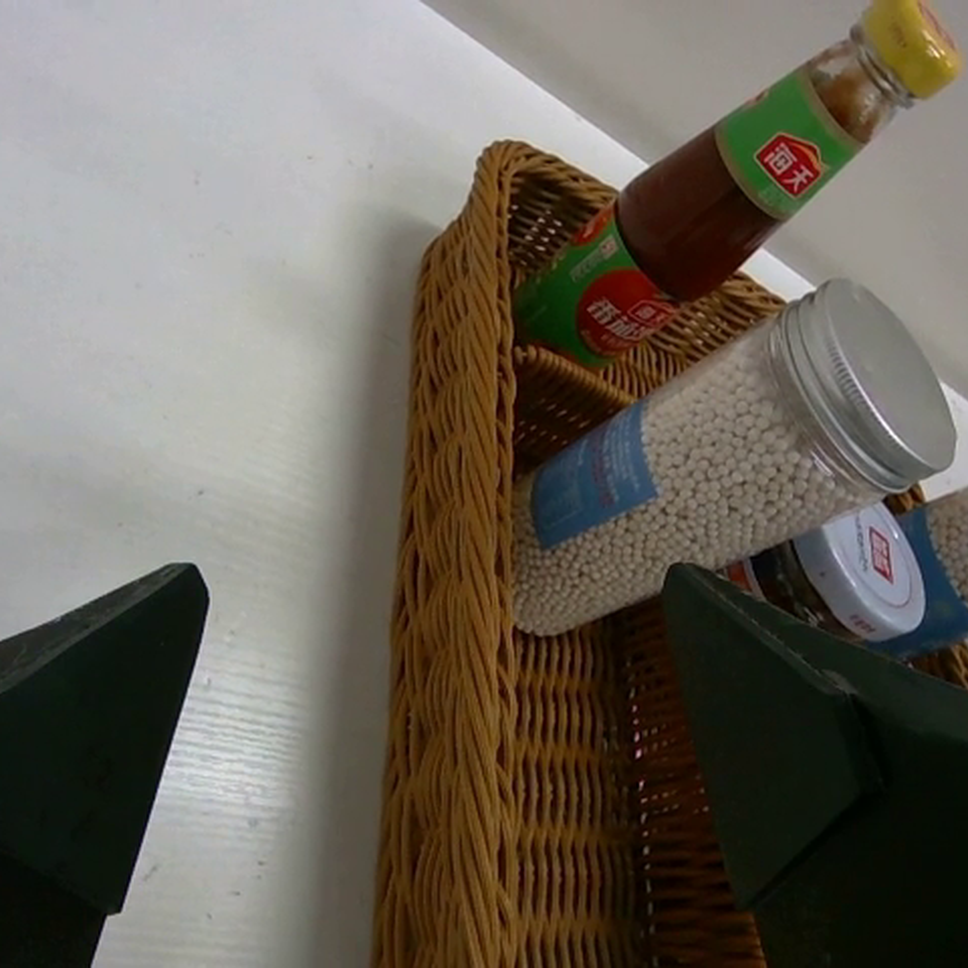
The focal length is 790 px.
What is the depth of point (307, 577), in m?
0.261
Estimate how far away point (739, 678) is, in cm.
11.1
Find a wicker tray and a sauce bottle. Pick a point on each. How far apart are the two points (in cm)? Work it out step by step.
Wicker tray: at (547, 837), depth ≈ 26.2 cm
Sauce bottle: at (700, 210), depth ≈ 27.3 cm
Gap across the image ≈ 22.1 cm
Depth gap = 27.3 − 26.2 = 1.1 cm
Distance = √(gap across the image² + depth gap²) = √(22.1² + 1.1²) = 22.1 cm
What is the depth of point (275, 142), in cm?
34.3
